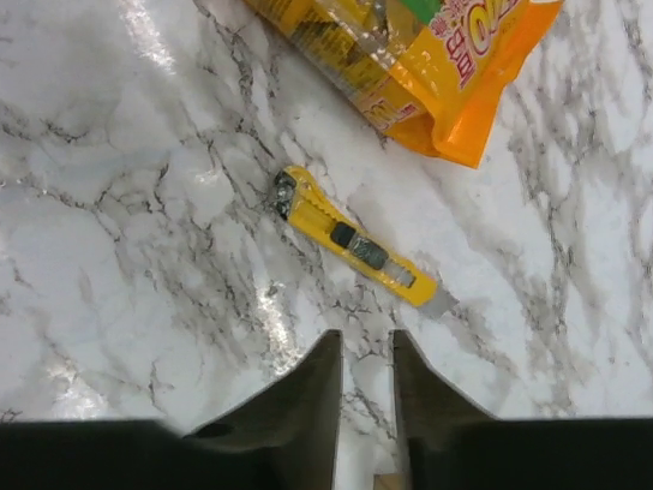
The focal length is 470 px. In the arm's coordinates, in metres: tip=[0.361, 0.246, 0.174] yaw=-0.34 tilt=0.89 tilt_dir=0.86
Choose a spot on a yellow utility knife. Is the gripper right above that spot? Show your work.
Yellow utility knife: pixel (299, 198)
Spot straight below the gripper: (272, 297)
Offset right in the image ≈ 0.016 m
Offset up in the image ≈ 0.060 m
Image right, in the arm's axes = (cos(yaw), sin(yaw)) = (cos(-0.34), sin(-0.34)) = (0.943, -0.333)
Image up, in the arm's axes = (-sin(yaw), cos(yaw)) = (0.333, 0.943)
Move = offset right × image right + offset up × image up = 0.016 × (0.943, -0.333) + 0.060 × (0.333, 0.943) = (0.035, 0.051) m
Target = tip + move = (0.361, 0.246) + (0.035, 0.051) = (0.396, 0.297) m
Length of the move = √(0.035² + 0.051²) = 0.062 m
Lined up (within 0.02 m)? 0.062 ≥ 0.02, so no
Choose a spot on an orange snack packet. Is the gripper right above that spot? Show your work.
Orange snack packet: pixel (424, 59)
Spot straight below the gripper: (272, 297)
Offset right in the image ≈ 0.068 m
Offset up in the image ≈ 0.127 m
Image right, in the arm's axes = (cos(yaw), sin(yaw)) = (cos(-0.34), sin(-0.34)) = (0.943, -0.333)
Image up, in the arm's axes = (-sin(yaw), cos(yaw)) = (0.333, 0.943)
Move = offset right × image right + offset up × image up = 0.068 × (0.943, -0.333) + 0.127 × (0.333, 0.943) = (0.106, 0.097) m
Target = tip + move = (0.361, 0.246) + (0.106, 0.097) = (0.467, 0.343) m
Length of the move = √(0.106² + 0.097²) = 0.144 m
Lined up (within 0.02 m)? 0.144 ≥ 0.02, so no
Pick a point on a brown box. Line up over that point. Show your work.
Brown box: pixel (387, 483)
Spot straight below the gripper: (272, 297)
Offset right in the image ≈ 0.072 m
Offset up in the image ≈ -0.132 m
Image right, in the arm's axes = (cos(yaw), sin(yaw)) = (cos(-0.34), sin(-0.34)) = (0.943, -0.333)
Image up, in the arm's axes = (-sin(yaw), cos(yaw)) = (0.333, 0.943)
Move = offset right × image right + offset up × image up = 0.072 × (0.943, -0.333) + (-0.132) × (0.333, 0.943) = (0.024, -0.148) m
Target = tip + move = (0.361, 0.246) + (0.024, -0.148) = (0.385, 0.098) m
Length of the move = √(0.024² + (-0.148)²) = 0.150 m
Lined up already (within 0.02 m)? 0.150 ≥ 0.02, so no
